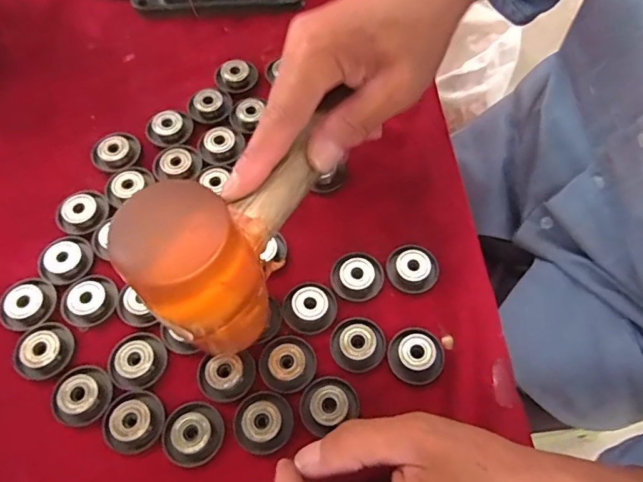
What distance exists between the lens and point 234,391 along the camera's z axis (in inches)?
11.29

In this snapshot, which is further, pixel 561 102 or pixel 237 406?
pixel 561 102

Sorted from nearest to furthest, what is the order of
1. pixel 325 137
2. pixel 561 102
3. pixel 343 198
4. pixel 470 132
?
pixel 325 137 → pixel 343 198 → pixel 561 102 → pixel 470 132

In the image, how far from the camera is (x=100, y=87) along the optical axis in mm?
403

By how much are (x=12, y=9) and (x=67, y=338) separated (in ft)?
1.025

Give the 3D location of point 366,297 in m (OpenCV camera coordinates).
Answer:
(0.029, 0.036, 0.309)

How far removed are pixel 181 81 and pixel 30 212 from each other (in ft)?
0.489

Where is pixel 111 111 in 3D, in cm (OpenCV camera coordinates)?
(-16.1, -10.0, 39.1)

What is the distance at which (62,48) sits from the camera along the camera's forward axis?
0.425 meters

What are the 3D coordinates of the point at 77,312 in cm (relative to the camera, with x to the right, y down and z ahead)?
(-14.8, 4.4, 30.7)

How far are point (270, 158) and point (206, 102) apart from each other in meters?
0.151

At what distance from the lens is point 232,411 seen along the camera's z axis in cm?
28.2

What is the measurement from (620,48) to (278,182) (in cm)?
23.7

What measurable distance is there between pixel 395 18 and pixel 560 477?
0.775 feet

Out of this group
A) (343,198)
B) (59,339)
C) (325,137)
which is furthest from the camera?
(343,198)

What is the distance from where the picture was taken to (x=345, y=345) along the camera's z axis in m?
0.290

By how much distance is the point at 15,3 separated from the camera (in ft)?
1.462

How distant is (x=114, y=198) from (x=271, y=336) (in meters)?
0.150

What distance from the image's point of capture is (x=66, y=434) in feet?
0.937

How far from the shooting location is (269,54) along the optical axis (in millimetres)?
413

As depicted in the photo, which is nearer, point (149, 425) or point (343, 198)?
point (149, 425)

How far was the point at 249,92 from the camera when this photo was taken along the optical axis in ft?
1.268

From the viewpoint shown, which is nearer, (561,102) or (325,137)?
(325,137)
